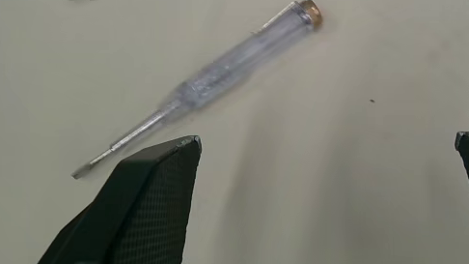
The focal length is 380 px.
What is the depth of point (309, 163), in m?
0.157
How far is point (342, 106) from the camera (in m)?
0.162
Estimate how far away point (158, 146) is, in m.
0.090
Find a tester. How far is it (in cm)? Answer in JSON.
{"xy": [223, 72], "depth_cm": 18.0}
